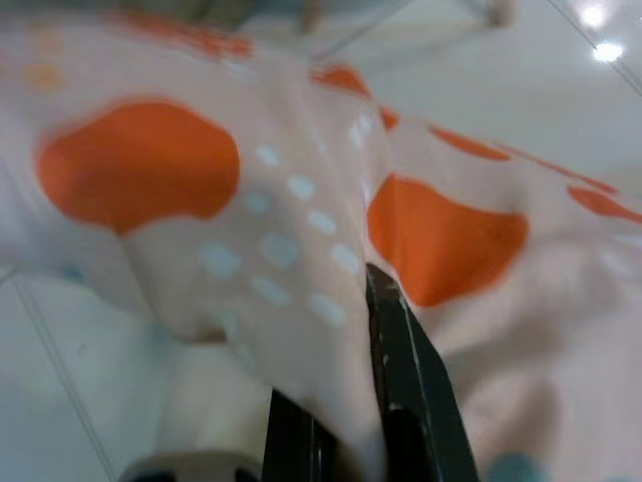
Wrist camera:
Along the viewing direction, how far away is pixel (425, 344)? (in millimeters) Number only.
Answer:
71
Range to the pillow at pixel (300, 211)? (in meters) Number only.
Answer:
0.084
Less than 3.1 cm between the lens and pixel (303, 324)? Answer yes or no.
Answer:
no
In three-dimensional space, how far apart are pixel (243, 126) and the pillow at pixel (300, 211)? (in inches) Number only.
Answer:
1.3
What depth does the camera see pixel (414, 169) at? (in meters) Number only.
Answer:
0.127
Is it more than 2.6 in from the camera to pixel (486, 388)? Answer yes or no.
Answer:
yes
